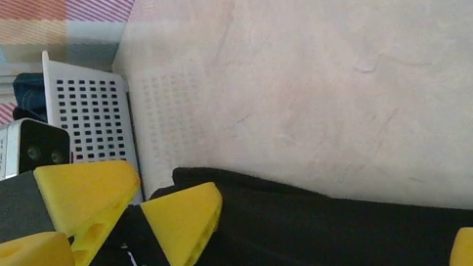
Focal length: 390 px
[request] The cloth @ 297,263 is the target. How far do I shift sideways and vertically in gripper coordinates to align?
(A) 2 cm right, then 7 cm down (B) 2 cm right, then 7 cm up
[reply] (A) 2 cm right, then 7 cm down
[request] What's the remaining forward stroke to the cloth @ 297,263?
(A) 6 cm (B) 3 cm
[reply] (A) 6 cm
